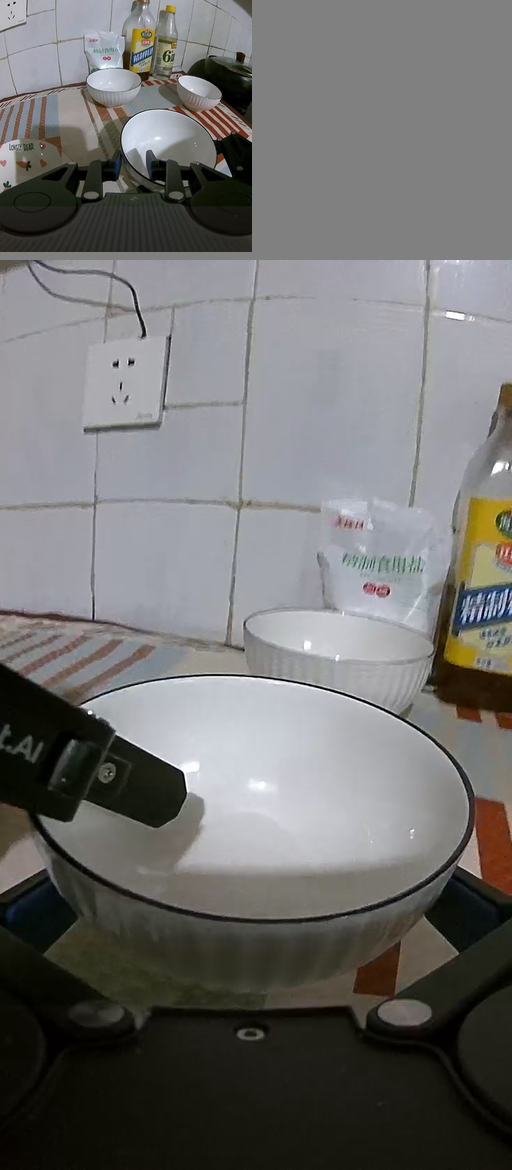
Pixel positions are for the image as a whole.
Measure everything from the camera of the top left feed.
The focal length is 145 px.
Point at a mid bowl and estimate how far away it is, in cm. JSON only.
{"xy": [113, 87], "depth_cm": 34.8}
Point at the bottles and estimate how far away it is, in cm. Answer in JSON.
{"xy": [143, 48], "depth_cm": 36.2}
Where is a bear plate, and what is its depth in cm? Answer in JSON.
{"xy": [15, 164], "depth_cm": 14.9}
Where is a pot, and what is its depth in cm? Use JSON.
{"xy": [234, 75], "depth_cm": 37.7}
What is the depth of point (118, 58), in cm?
37.4
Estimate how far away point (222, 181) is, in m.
0.063
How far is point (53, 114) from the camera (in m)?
0.281
